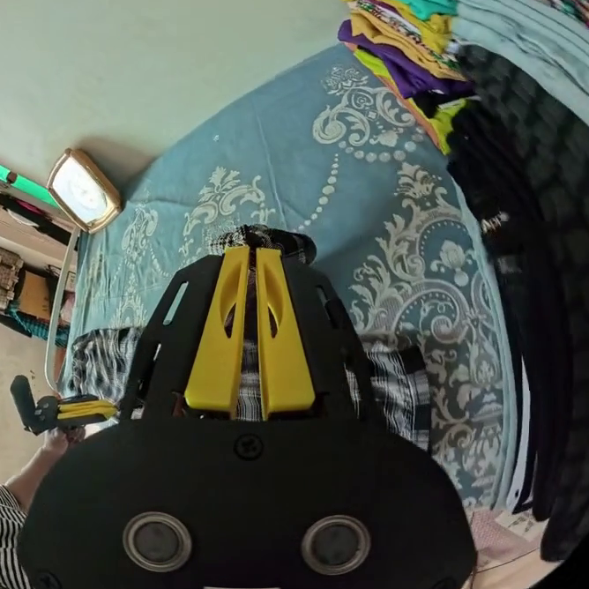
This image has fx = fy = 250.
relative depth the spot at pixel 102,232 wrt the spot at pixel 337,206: 0.531m
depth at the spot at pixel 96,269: 0.881m
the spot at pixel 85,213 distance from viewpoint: 0.915m
